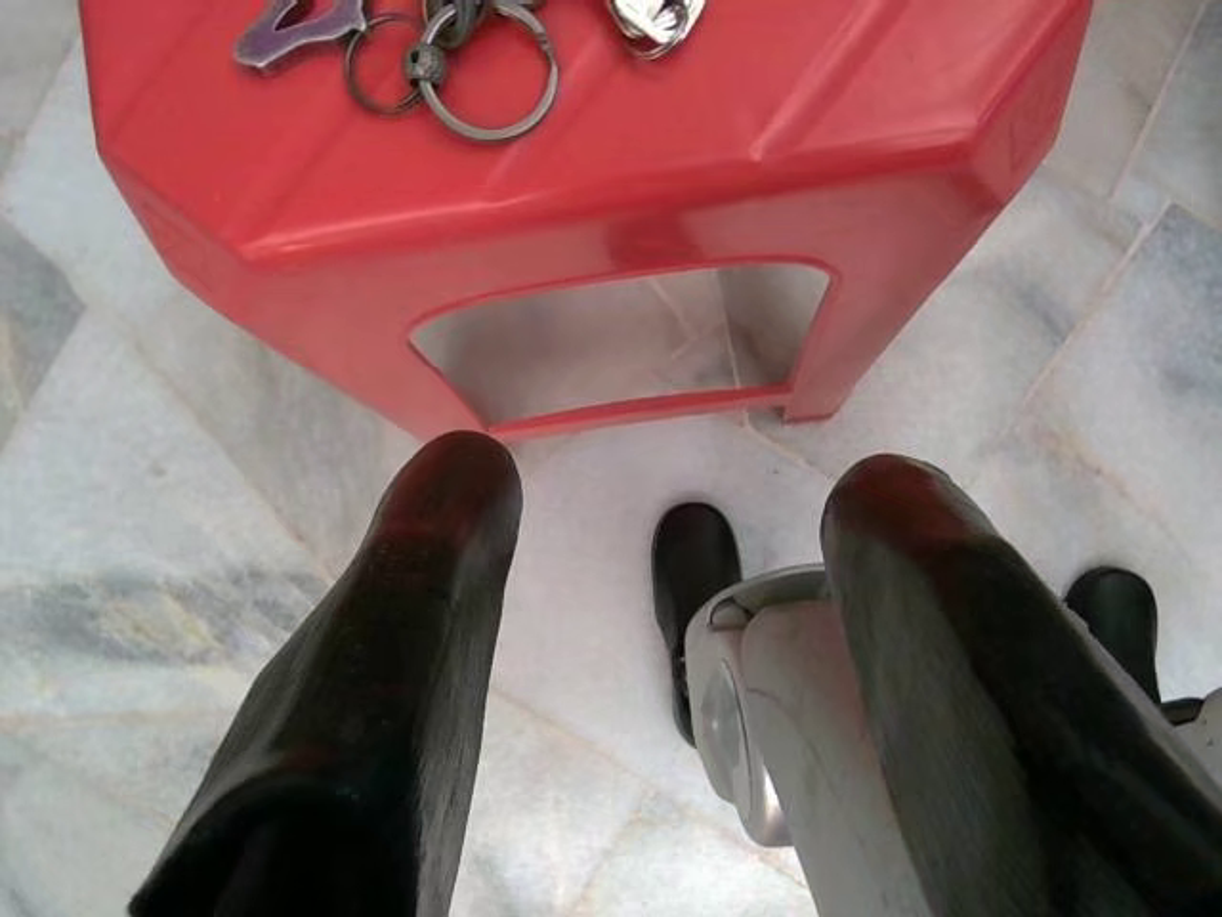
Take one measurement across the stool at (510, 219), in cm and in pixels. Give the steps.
Physical size ≈ 26.3 cm
Endpoints: (140, 219), (991, 219)
Size in pixels = 991 - 140 = 851 px
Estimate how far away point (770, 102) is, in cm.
19.7
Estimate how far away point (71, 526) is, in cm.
66.6
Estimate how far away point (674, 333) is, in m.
0.633
